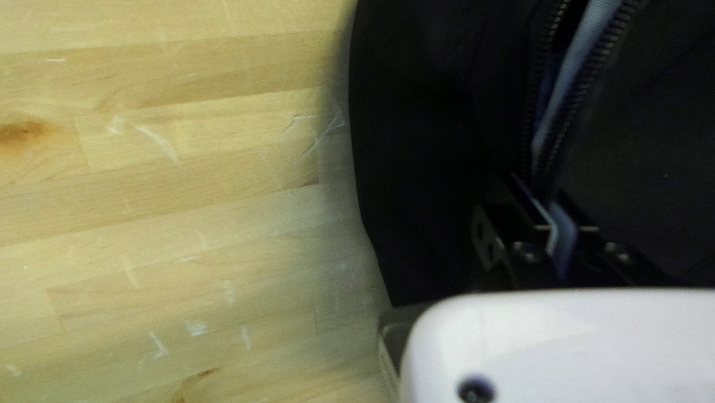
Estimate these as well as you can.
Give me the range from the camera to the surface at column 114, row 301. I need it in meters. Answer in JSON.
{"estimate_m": 0.229}
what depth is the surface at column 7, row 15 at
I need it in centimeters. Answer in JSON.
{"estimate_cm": 16.9}
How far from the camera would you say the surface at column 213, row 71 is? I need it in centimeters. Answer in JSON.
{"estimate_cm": 20.5}
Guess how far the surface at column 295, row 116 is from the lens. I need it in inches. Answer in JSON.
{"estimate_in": 9.0}
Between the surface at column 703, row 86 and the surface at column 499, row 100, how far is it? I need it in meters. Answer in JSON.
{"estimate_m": 0.122}
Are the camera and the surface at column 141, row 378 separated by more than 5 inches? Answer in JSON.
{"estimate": true}
